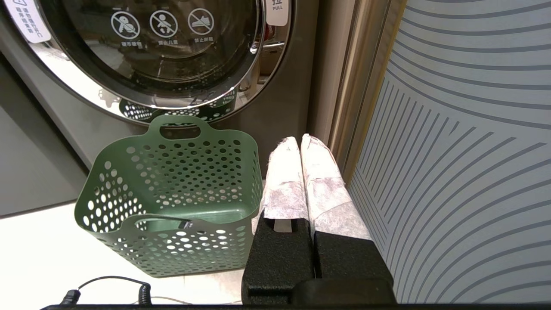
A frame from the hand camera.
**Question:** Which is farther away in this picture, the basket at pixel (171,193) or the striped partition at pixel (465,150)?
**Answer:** The basket

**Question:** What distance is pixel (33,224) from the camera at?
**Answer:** 852 millimeters

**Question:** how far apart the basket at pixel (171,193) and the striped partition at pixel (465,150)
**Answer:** 771 millimeters

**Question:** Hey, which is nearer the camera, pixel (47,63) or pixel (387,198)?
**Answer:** Pixel (387,198)

